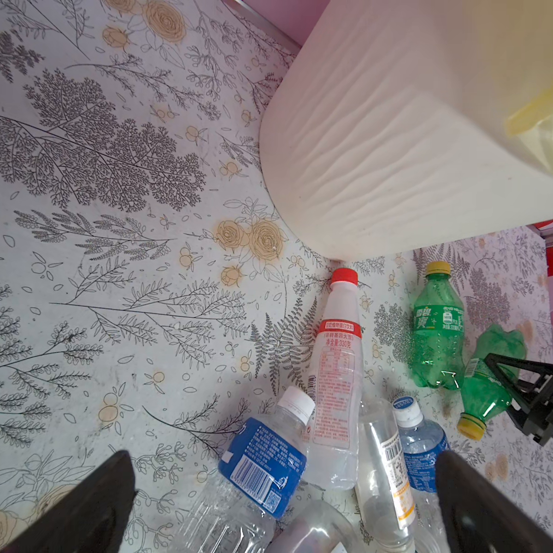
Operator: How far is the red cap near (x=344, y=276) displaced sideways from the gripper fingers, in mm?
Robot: 69 mm to the right
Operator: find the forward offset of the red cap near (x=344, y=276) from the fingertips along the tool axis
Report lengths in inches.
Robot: 10.2 in
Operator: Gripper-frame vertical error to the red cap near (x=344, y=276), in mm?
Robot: 56 mm down
